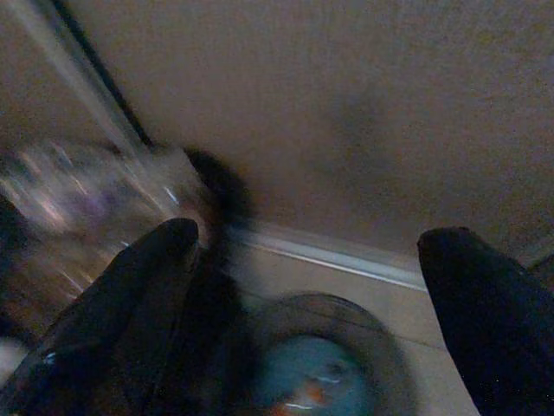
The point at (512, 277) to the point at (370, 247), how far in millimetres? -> 666 mm.
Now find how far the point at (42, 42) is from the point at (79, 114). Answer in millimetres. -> 122 mm.
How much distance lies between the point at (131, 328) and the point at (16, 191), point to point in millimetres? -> 450 mm.
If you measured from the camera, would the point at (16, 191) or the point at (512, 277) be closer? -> The point at (512, 277).
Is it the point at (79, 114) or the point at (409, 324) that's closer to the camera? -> The point at (79, 114).
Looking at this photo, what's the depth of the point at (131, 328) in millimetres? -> 63 mm.
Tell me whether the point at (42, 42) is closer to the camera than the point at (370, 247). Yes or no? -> Yes.
